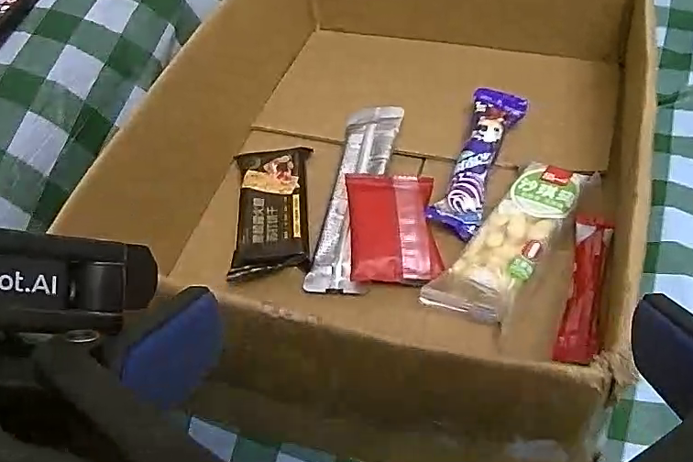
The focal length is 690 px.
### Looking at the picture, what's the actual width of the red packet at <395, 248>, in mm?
45

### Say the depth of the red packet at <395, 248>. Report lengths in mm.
387

